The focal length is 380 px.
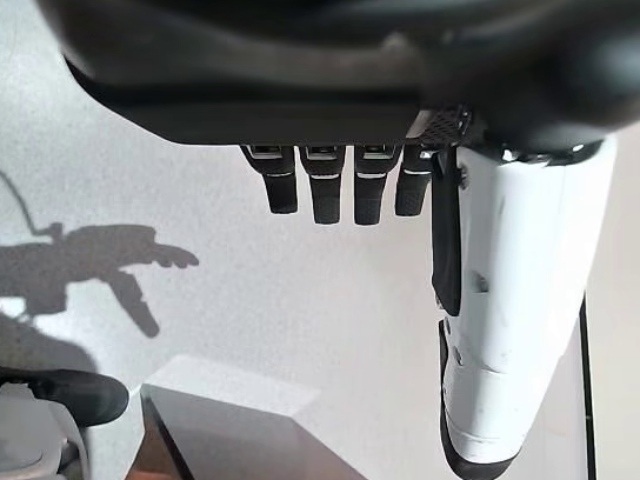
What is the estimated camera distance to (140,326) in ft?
1.892

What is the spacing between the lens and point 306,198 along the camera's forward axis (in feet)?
2.632

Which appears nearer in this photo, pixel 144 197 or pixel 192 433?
pixel 192 433

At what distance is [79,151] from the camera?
571 mm

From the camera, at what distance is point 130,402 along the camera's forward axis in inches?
21.78

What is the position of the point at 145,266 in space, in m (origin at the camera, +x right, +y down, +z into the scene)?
(-0.262, 0.040, 0.593)

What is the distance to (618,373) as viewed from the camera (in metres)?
1.398

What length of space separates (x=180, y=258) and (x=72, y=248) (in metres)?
0.141

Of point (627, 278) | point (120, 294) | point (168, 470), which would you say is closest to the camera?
point (168, 470)

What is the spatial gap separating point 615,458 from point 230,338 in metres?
1.564

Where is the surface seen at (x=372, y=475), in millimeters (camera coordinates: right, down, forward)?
(110, 496, 783)

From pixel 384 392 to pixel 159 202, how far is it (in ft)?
1.982

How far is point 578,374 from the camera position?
4.965 ft

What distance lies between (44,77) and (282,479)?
0.615 metres

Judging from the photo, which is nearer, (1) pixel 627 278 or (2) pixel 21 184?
(2) pixel 21 184

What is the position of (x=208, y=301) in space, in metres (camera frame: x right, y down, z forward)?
(-0.183, 0.103, 0.641)

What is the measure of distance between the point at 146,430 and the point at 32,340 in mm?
183

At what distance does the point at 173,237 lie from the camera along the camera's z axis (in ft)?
2.047

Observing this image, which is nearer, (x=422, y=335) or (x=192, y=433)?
(x=192, y=433)

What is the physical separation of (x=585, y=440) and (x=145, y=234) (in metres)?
1.784

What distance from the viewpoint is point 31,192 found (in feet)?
1.737

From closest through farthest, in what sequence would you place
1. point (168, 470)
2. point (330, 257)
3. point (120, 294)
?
1. point (168, 470)
2. point (120, 294)
3. point (330, 257)

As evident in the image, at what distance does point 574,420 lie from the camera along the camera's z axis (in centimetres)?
142.4
